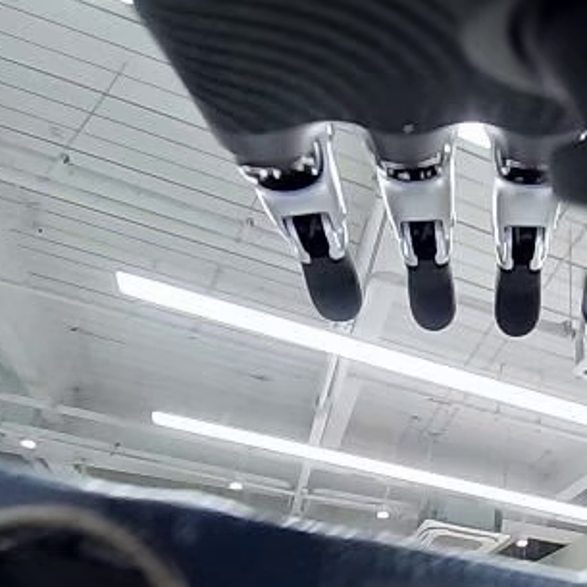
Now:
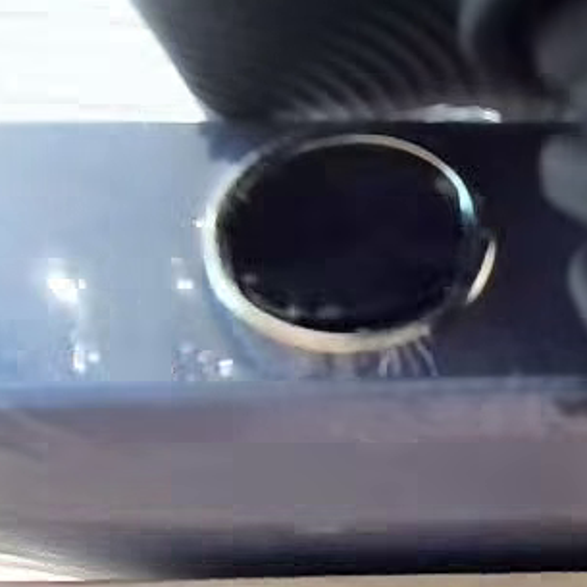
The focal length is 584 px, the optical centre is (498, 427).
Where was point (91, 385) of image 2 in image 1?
out of view
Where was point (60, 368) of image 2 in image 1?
out of view
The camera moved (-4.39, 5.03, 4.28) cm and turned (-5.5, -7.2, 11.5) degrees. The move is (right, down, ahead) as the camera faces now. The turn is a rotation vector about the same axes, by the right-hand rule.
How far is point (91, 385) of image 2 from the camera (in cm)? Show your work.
Same point in image 1: out of view, so can't triangulate
Depth by eye ≈ 6.2 cm
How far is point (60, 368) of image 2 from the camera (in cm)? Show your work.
Same point in image 1: out of view, so can't triangulate
Depth by eye ≈ 6.1 cm
